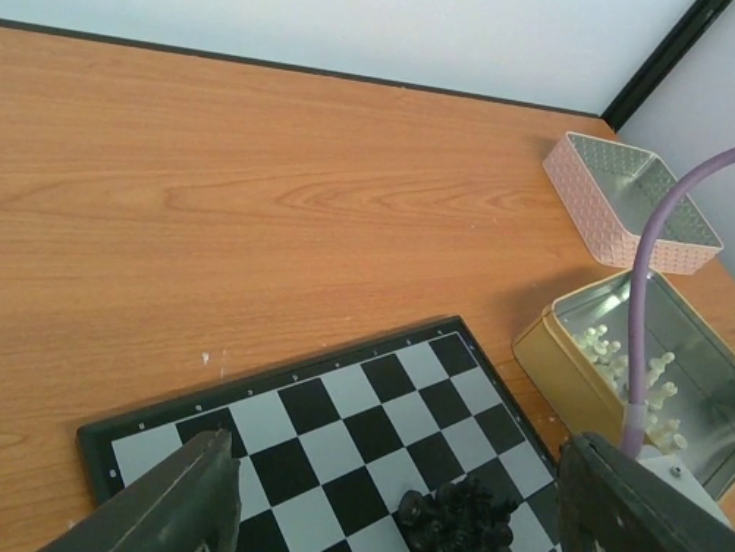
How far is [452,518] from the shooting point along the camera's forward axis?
1.108 feet

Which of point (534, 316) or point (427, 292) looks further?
point (534, 316)

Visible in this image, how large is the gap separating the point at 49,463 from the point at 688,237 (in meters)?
0.697

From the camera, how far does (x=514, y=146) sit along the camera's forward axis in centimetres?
71.1

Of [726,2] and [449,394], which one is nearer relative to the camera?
[449,394]

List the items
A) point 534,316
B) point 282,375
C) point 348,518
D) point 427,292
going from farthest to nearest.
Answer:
point 534,316 > point 427,292 > point 282,375 > point 348,518

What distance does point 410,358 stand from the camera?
41.5 centimetres

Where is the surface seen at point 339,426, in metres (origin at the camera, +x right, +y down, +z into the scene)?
(-0.017, 0.093, 0.360)

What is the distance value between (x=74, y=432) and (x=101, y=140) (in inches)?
9.48

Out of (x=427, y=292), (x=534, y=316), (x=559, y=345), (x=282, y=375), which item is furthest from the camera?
(x=534, y=316)

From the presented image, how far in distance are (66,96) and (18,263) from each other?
0.175 metres

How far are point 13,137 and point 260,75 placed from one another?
0.249 m

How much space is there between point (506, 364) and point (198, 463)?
0.418m

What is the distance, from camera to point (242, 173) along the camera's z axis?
492 millimetres

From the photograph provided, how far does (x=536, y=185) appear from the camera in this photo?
0.672m

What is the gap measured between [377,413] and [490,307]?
17.7 cm

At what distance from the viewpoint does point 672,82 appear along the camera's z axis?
0.853m

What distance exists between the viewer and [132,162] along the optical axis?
1.486 ft

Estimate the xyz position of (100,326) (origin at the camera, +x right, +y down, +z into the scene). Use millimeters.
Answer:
(-164, 31, 359)

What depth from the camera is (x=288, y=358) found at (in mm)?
396

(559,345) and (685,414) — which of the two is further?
(685,414)

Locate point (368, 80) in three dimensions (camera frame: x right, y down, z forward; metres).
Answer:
(0.002, -0.244, 0.710)

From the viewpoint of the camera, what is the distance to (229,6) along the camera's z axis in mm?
583
